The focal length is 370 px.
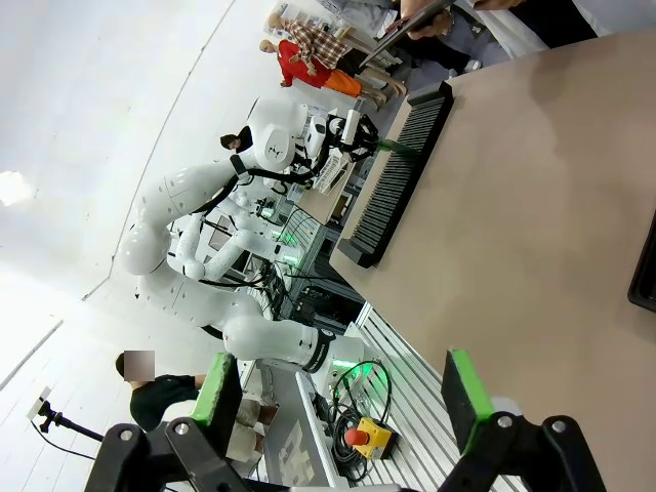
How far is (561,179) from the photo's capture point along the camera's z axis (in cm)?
42.7

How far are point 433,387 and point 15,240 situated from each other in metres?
5.959

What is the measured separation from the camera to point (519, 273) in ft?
1.476

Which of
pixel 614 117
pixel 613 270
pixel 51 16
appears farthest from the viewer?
pixel 51 16

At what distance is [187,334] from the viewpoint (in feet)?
15.052

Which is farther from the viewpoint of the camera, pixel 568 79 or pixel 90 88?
pixel 90 88

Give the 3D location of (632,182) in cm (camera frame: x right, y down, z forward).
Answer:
(34.7, -8.1, 31.3)

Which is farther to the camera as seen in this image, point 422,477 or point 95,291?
point 95,291

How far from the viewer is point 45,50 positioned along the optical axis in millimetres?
3534

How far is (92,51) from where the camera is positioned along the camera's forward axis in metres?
3.795

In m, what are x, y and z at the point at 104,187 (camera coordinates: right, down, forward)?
(-3.167, -0.933, 4.453)

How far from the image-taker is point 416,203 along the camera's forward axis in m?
0.787

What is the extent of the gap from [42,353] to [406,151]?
3643 mm

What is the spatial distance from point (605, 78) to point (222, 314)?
3.129ft

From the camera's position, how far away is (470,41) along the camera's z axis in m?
2.777

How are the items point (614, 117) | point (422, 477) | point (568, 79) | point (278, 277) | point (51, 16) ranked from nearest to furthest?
1. point (614, 117)
2. point (568, 79)
3. point (422, 477)
4. point (278, 277)
5. point (51, 16)

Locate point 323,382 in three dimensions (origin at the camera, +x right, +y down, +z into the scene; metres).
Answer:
(-0.017, 0.361, 0.987)

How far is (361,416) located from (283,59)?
4.249m

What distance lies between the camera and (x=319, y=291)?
8.233 feet

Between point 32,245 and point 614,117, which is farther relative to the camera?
point 32,245

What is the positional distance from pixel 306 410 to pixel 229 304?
0.426 meters

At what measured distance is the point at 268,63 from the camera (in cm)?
454.3

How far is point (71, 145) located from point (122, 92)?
3.430ft
